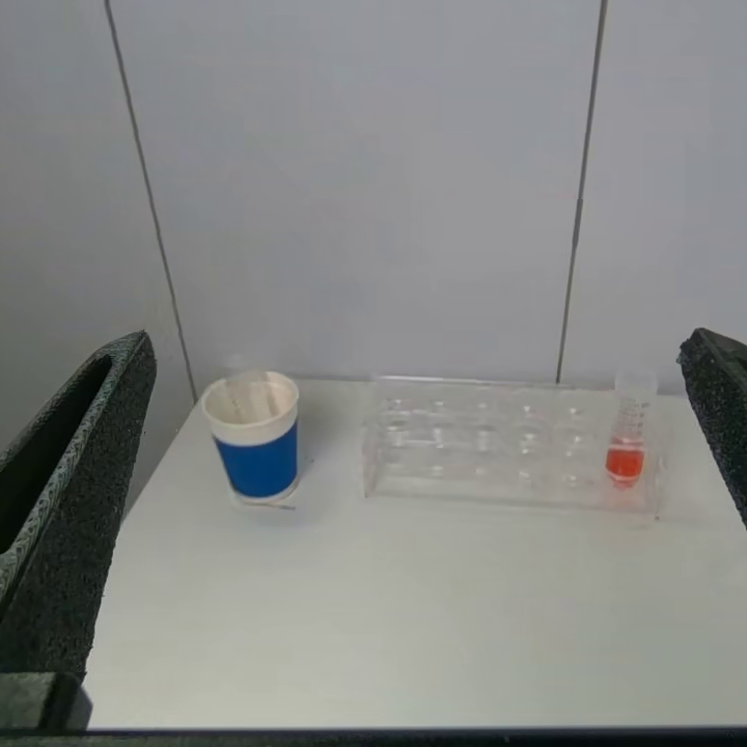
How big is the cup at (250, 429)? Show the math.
Physical size: about 10.9 cm
Endpoints: (250, 374), (250, 502)
Size in the image = 502 - 374 = 128 px
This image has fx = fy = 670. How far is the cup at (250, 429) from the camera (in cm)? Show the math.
Distance from the camera = focal length * physical size / size in the image = 670 * 10.9 / 128 = 57.1 cm
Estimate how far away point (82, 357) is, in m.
0.776
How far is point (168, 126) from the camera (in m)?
0.603
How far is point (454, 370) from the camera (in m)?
0.698
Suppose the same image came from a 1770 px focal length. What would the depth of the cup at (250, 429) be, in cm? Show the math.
Distance from the camera = focal length * physical size / size in the image = 1770 * 10.9 / 128 = 150.7 cm
